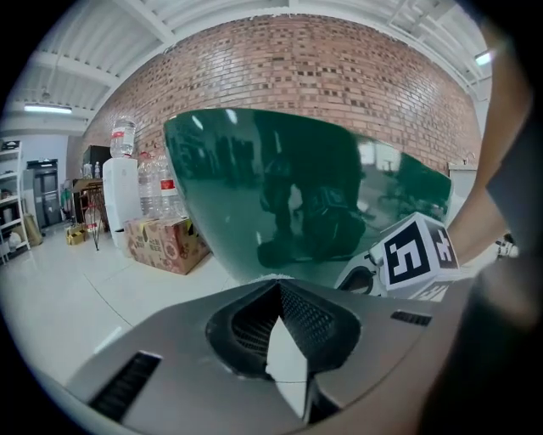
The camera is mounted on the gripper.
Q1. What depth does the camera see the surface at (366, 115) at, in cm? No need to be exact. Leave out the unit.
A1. 70

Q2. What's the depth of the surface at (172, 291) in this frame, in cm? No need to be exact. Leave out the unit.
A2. 48

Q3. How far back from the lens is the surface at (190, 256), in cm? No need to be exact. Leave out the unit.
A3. 67

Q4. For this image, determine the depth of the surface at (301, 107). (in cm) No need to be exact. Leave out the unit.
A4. 74

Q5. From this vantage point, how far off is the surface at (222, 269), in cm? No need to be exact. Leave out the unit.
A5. 71

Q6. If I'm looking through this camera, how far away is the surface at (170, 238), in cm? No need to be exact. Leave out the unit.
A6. 57

